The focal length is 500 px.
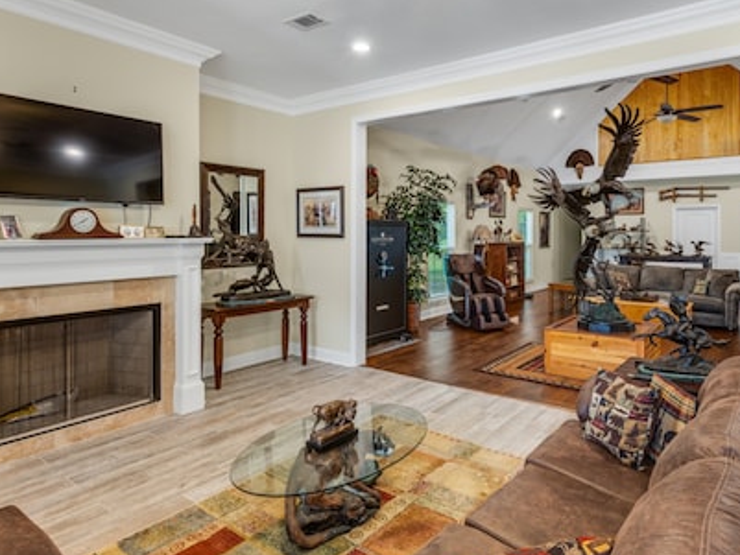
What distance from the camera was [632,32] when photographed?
316 centimetres

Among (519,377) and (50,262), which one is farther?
(519,377)

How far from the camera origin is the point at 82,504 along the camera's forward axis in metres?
2.77

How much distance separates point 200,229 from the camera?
171 inches

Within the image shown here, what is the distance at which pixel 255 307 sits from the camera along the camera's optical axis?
4.68 m

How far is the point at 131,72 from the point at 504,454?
3.64 m

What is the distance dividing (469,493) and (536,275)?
844 cm

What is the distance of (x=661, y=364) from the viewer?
2.65 meters

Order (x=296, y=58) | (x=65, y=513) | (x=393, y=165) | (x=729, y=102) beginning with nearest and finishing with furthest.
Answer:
1. (x=65, y=513)
2. (x=296, y=58)
3. (x=393, y=165)
4. (x=729, y=102)

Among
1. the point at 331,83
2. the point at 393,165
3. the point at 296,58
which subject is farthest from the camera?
the point at 393,165

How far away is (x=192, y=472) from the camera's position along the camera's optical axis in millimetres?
3053

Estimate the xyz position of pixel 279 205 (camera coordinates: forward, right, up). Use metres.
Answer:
(5.50, -0.95, 0.80)

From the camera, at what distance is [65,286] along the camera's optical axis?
3.44 meters

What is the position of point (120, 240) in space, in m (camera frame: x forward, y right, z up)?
(3.55, -1.66, 0.27)

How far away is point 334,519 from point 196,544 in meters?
0.59

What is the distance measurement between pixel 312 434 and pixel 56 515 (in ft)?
4.26

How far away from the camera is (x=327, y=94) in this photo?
5063 mm

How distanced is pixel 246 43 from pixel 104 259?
1863mm

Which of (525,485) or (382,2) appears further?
(382,2)

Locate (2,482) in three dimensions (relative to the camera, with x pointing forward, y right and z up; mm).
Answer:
(3038, -1971, -1089)

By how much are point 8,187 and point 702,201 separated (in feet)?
35.1

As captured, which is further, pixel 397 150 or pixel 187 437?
pixel 397 150

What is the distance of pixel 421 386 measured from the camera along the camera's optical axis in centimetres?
453
